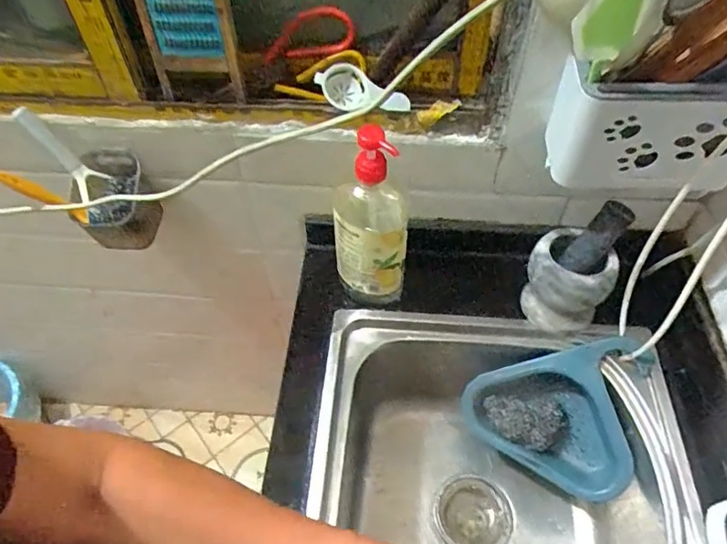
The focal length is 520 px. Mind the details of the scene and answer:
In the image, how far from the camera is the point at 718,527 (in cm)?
53.5

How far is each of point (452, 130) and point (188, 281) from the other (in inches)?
21.30

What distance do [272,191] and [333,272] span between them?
14.9 centimetres

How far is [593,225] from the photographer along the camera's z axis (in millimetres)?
660

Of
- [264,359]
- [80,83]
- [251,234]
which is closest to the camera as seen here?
[80,83]

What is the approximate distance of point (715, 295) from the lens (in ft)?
2.177

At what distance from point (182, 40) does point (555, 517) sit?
2.609ft

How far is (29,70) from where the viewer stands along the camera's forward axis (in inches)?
23.90

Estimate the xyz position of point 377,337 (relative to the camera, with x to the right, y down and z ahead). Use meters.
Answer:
(0.019, 0.089, 0.716)

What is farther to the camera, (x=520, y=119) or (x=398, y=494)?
(x=398, y=494)

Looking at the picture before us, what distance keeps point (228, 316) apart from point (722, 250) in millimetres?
811

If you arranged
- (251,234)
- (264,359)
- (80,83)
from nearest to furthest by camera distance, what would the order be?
(80,83) → (251,234) → (264,359)

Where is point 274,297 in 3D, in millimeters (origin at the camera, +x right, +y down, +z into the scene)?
(-168, 47, 992)

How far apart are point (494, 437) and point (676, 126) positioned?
443 millimetres

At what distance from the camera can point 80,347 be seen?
109.9 centimetres

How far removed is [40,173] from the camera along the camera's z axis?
0.669 meters

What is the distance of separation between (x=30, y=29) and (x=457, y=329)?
617 mm

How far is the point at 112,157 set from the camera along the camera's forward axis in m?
0.678

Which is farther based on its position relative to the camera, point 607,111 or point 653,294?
point 653,294

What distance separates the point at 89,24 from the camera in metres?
0.549

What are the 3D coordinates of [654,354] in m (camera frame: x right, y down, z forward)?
(0.369, 0.105, 0.667)

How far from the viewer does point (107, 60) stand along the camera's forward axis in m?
0.597

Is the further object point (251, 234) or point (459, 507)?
point (251, 234)
